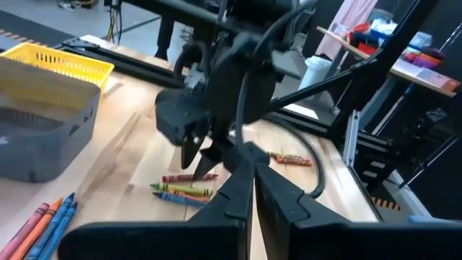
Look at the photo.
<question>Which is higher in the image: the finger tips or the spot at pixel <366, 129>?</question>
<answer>the spot at pixel <366, 129></answer>
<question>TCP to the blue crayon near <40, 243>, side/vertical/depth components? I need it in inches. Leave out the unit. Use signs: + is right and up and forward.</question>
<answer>[-7.8, -4.8, 3.1]</answer>
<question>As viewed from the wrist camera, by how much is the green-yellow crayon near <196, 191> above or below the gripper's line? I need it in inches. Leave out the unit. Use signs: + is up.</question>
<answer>-5.7</answer>
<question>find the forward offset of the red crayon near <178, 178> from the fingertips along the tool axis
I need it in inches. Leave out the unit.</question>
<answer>8.5</answer>
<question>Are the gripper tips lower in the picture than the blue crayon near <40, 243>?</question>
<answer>no</answer>
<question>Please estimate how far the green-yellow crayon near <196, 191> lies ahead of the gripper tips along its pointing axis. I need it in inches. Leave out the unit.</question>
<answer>7.8</answer>
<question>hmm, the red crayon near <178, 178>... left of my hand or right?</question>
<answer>left</answer>
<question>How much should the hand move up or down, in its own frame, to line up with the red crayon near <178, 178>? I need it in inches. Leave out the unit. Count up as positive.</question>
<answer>-5.3</answer>
